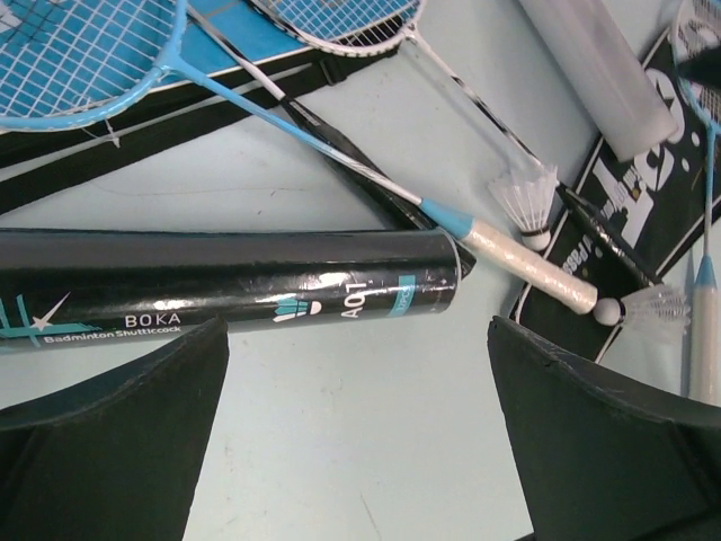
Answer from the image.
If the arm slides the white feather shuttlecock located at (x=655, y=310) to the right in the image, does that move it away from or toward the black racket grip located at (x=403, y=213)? away from
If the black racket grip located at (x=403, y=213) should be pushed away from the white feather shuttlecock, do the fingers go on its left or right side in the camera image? right
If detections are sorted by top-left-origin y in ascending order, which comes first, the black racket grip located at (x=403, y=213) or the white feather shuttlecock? the black racket grip
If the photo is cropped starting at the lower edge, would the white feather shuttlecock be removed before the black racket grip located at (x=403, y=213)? yes
